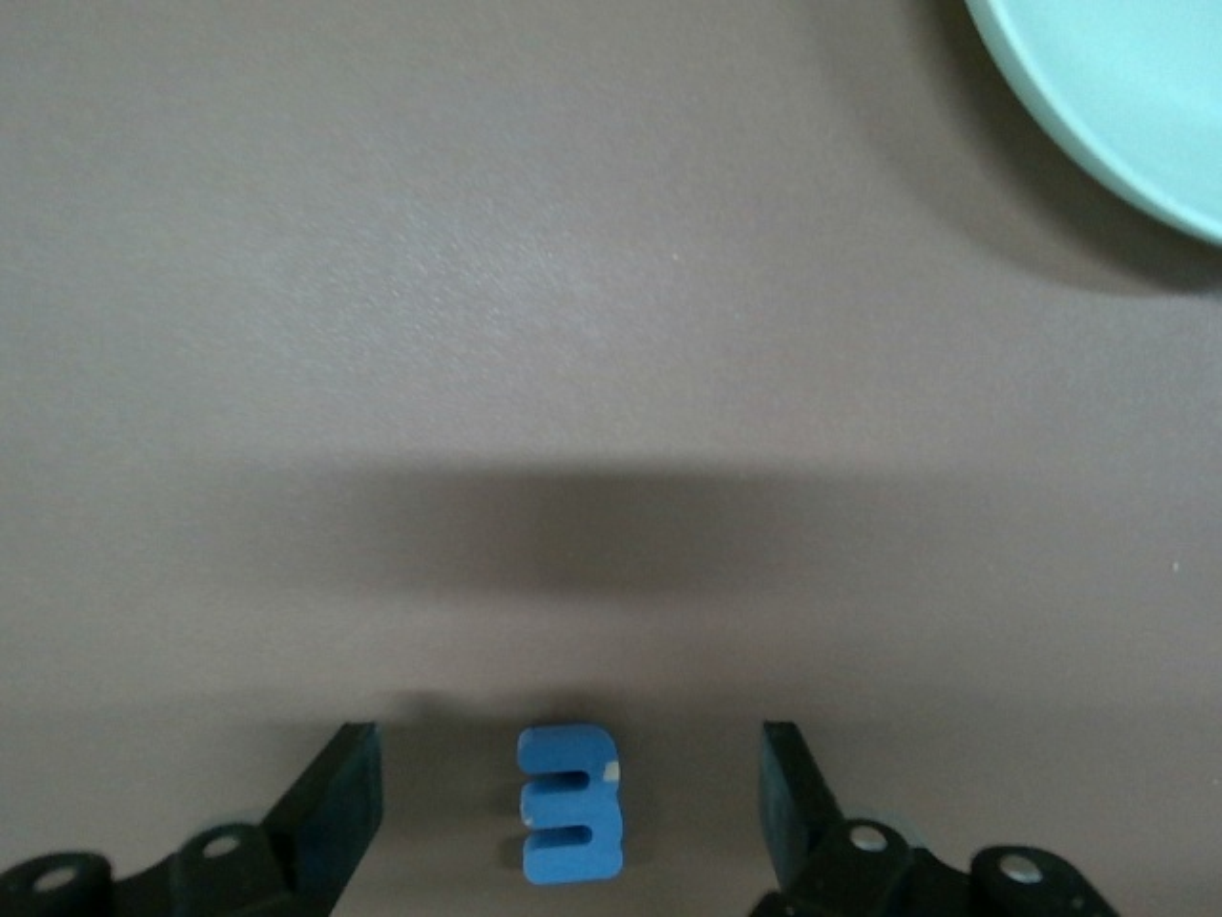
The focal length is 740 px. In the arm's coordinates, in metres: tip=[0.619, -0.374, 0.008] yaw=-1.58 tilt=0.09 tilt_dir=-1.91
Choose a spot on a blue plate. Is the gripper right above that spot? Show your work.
Blue plate: pixel (1117, 77)
Where the gripper would land: (568, 709)
Offset right in the image ≈ 0.132 m
Offset up in the image ≈ 0.148 m
Image right, in the arm's axes = (cos(yaw), sin(yaw)) = (cos(-1.58), sin(-1.58)) = (-0.009, -1.000)
Image up, in the arm's axes = (-sin(yaw), cos(yaw)) = (1.000, -0.009)
Move = offset right · image right + offset up · image up = 0.132 · (-0.009, -1.000) + 0.148 · (1.000, -0.009) = (0.147, -0.133) m
Target = tip + move = (0.619, -0.374) + (0.147, -0.133) = (0.766, -0.507) m
Length of the move = √(0.147² + (-0.133)²) = 0.198 m
Lined up (within 0.02 m)? 0.198 ≥ 0.02, so no
